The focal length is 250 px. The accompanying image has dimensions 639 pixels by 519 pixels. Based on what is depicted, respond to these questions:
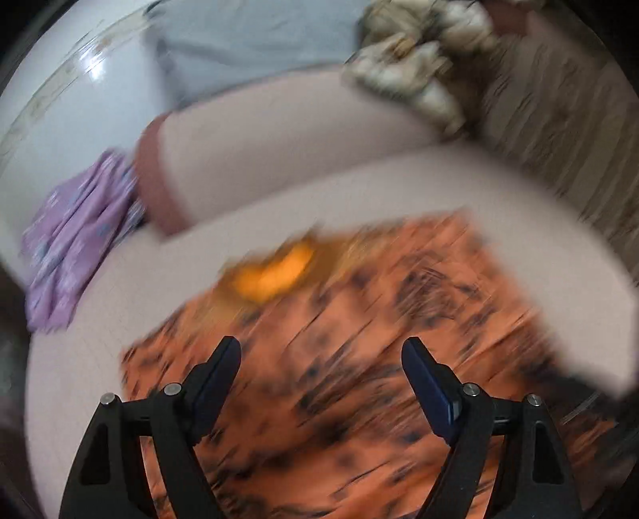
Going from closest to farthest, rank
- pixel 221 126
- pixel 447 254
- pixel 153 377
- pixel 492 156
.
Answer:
pixel 153 377, pixel 447 254, pixel 221 126, pixel 492 156

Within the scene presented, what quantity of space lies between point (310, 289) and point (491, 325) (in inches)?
8.13

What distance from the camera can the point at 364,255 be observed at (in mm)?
284

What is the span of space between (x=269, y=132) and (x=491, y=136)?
0.579m

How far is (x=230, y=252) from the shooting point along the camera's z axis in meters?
0.342

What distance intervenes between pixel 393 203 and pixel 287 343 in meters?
0.268

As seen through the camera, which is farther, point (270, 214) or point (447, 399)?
point (270, 214)

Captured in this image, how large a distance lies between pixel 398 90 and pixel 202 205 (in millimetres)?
445

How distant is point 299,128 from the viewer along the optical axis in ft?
1.244

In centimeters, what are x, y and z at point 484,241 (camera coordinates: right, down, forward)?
(23.3, -4.6, 28.8)

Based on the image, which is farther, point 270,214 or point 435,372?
point 270,214

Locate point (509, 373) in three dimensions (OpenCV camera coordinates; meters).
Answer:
(0.186, 0.097, 0.171)

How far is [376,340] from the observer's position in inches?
8.86

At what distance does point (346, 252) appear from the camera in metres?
0.288

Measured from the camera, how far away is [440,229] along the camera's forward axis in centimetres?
29.7

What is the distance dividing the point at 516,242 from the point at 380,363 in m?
0.279

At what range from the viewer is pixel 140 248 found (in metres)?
0.376

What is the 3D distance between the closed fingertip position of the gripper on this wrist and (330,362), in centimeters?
9.9

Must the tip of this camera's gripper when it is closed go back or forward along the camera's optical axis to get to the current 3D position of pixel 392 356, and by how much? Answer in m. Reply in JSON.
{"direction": "forward", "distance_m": 0.080}

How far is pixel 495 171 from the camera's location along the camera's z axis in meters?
0.397

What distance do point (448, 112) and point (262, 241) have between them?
503 mm

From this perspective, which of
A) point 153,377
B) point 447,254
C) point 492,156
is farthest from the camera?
point 492,156

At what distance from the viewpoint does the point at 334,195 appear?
39.9 cm

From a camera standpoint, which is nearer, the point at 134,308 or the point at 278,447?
the point at 278,447

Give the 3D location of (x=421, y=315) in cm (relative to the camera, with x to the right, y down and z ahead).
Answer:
(10.5, 4.3, 23.5)

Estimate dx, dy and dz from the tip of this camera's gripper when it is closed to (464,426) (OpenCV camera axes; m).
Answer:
(0.045, 0.012, -0.076)

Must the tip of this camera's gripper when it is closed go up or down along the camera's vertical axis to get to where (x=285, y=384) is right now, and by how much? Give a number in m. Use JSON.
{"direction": "down", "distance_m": 0.067}
